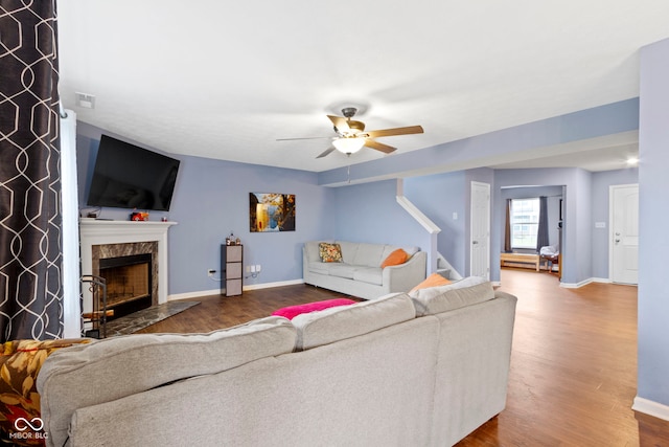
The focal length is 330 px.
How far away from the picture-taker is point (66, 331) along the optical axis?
2.79m

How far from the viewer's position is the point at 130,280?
15.0 ft

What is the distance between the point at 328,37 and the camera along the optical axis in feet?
6.45

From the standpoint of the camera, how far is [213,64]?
2.29 meters

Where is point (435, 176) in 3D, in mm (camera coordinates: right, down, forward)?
(2008, -937, 6531)

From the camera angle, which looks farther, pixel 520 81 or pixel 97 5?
pixel 520 81

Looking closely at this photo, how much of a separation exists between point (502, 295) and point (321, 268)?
13.4ft

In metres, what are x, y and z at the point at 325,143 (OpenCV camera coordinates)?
(-0.12, -1.08, 4.46)

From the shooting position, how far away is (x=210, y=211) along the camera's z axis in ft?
18.1

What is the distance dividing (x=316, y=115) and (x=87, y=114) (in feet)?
7.70

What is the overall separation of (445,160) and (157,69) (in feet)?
11.4

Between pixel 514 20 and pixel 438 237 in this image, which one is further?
pixel 438 237

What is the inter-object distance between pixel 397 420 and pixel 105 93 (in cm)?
328

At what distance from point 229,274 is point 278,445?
4602mm

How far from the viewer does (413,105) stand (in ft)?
10.0

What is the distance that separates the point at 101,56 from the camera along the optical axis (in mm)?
2184

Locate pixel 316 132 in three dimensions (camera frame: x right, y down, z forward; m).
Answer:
(-0.22, -1.08, 3.90)

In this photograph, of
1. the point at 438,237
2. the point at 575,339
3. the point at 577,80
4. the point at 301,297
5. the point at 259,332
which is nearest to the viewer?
the point at 259,332

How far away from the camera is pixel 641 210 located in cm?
218

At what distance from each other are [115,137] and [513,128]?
476 cm

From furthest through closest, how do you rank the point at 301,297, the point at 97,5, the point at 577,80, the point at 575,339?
1. the point at 301,297
2. the point at 575,339
3. the point at 577,80
4. the point at 97,5

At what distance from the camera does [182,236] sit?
5230 mm

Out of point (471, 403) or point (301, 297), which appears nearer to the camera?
point (471, 403)
